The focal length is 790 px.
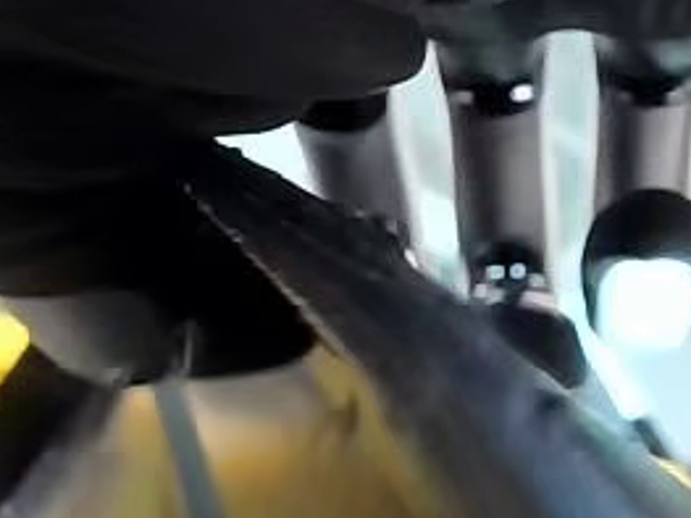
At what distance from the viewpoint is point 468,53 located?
0.383 feet

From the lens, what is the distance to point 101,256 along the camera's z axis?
0.275 ft

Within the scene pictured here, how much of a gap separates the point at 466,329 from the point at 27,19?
0.107 feet

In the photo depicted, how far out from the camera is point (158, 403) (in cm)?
9.4

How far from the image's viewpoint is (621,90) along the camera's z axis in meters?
0.119

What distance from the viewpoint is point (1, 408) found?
123mm

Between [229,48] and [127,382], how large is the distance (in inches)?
1.99

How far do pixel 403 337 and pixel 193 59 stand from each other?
2.4 cm

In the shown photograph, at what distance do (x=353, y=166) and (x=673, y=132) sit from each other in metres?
0.053

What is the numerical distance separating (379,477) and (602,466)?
0.017m

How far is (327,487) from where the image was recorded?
0.198 feet

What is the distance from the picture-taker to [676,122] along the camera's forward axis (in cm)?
12.3

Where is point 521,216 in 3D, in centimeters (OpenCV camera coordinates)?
(3.3, -0.8, 14.9)

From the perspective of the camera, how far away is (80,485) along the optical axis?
9.7cm

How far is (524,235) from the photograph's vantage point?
151mm

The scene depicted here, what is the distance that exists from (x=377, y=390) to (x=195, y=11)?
0.028m

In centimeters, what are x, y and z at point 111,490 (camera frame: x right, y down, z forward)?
(-2.5, 2.5, 9.0)

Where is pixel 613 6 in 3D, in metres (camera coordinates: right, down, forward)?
(0.031, -0.029, 0.092)
